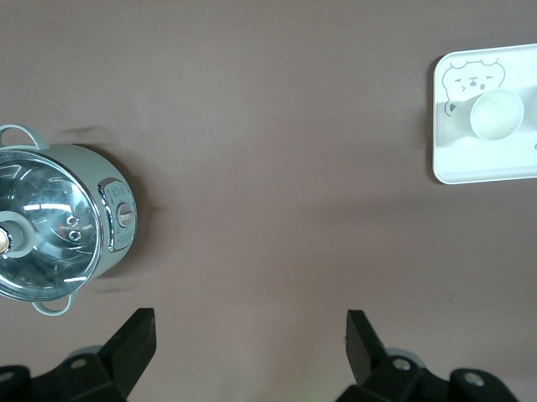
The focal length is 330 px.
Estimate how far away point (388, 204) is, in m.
0.601
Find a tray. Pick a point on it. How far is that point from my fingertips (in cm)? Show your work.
Where the fingertips would meet: at (250, 327), depth ≈ 16.4 cm
Tray: at (469, 167), depth ≈ 57.9 cm
Forward = object depth − fingertip depth = 57.9 − 16.4 = 41.5 cm
Right of the fingertips ≈ 36.6 cm
Down from the fingertips ≈ -12.8 cm
Total distance = √(forward² + right² + down²) = √(41.5² + 36.6² + (-12.8)²) = 56.8 cm
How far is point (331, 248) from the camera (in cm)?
62.3
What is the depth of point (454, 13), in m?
0.532
